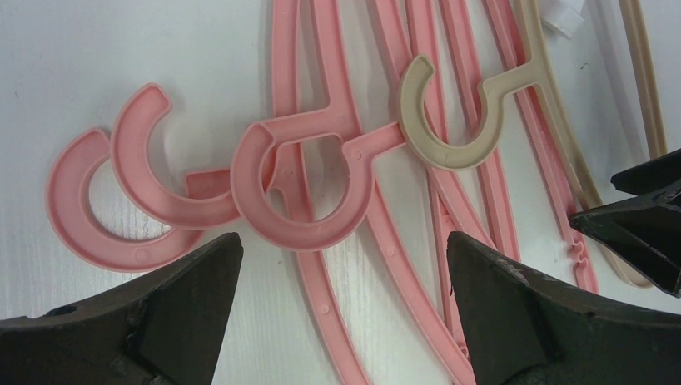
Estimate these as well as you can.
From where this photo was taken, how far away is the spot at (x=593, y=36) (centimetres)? approximately 29 cm
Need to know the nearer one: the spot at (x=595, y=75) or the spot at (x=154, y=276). the spot at (x=154, y=276)
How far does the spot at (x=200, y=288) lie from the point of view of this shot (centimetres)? approximately 11 cm
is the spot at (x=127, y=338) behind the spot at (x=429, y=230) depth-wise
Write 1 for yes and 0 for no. 0
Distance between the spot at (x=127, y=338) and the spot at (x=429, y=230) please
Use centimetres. approximately 20 cm
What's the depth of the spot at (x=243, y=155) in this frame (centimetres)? approximately 19 cm
